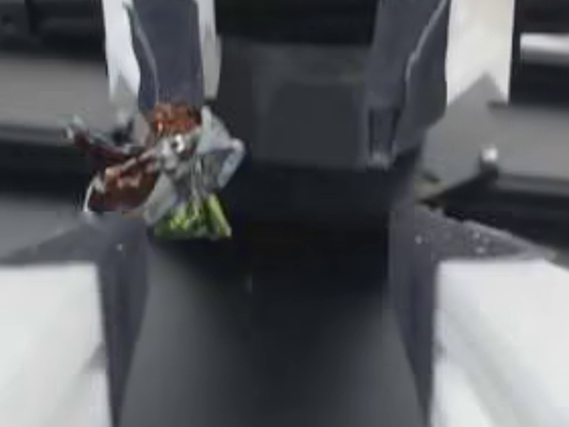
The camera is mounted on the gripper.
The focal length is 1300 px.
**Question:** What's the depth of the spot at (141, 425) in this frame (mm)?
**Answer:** The spot at (141, 425) is at a depth of 507 millimetres.

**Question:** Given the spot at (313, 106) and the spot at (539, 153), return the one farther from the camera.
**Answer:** Comparing how far the spot at (313, 106) and the spot at (539, 153) are from the camera, the farther is the spot at (539, 153).

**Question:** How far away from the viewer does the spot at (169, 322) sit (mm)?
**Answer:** The camera is separated from the spot at (169, 322) by 565 millimetres.

